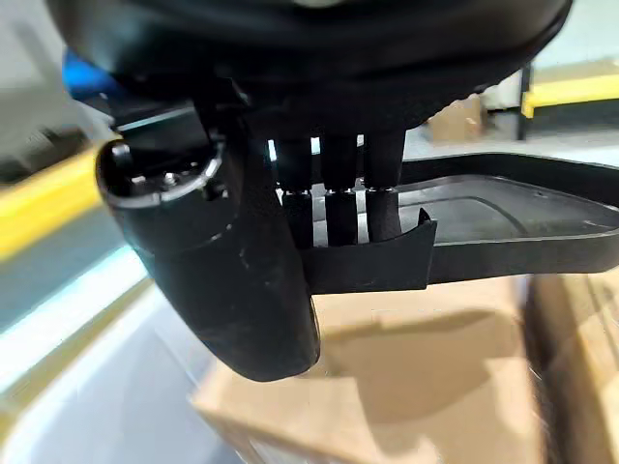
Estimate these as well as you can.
Q1. Range to the spot at pixel (552, 233), in cm? Reply in plain English.
A1. Looking through the camera, the spot at pixel (552, 233) is about 15.3 centimeters away.

Q2. Range to the spot at pixel (304, 349), in cm? Reply in plain English.
A2. Looking through the camera, the spot at pixel (304, 349) is about 8.3 centimeters away.

Q3. Range to the spot at pixel (273, 328), in cm? Reply in plain English.
A3. Looking through the camera, the spot at pixel (273, 328) is about 7.4 centimeters away.

Q4. Range to the spot at pixel (247, 158), in cm? Reply in plain English.
A4. Looking through the camera, the spot at pixel (247, 158) is about 6.1 centimeters away.

Q5. Range to the spot at pixel (276, 246), in cm? Reply in plain English.
A5. Looking through the camera, the spot at pixel (276, 246) is about 6.7 centimeters away.

Q6. Range to the spot at pixel (586, 261), in cm? Reply in plain English.
A6. Looking through the camera, the spot at pixel (586, 261) is about 13.0 centimeters away.

Q7. Let me know the depth of the spot at pixel (143, 349). I need it in cm. Reply in plain English.
A7. The spot at pixel (143, 349) appears at a camera distance of 29.6 centimeters.

Q8. Estimate how far the spot at pixel (586, 261) lies from the spot at pixel (247, 158) in the physical scene. I need it in cm. Reply in plain English.
A8. The spot at pixel (247, 158) and the spot at pixel (586, 261) are 15.6 centimeters apart.

